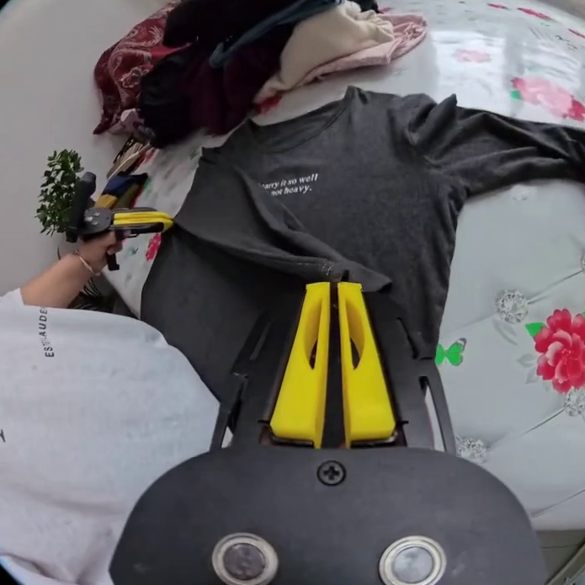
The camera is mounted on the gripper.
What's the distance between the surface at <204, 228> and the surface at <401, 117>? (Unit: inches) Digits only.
16.8
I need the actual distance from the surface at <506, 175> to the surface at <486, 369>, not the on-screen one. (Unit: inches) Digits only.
9.9
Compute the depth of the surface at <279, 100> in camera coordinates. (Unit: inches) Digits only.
21.1
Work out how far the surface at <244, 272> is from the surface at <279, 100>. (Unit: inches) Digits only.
20.8
